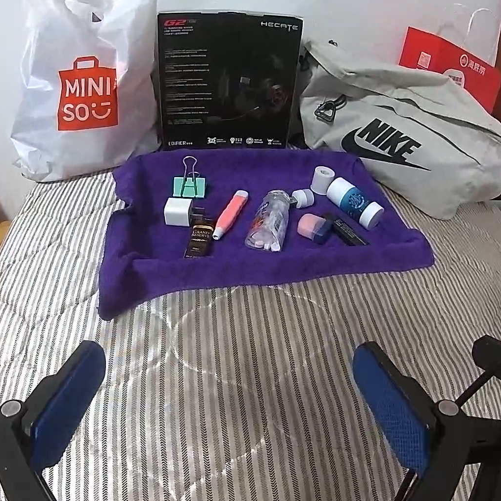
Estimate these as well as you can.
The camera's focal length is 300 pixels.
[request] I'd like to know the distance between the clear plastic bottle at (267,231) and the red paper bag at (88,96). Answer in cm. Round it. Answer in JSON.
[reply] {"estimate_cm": 29}
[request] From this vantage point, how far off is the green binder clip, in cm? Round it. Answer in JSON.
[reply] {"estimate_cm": 38}
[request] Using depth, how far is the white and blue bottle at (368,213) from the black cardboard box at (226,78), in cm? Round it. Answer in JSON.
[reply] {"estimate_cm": 28}
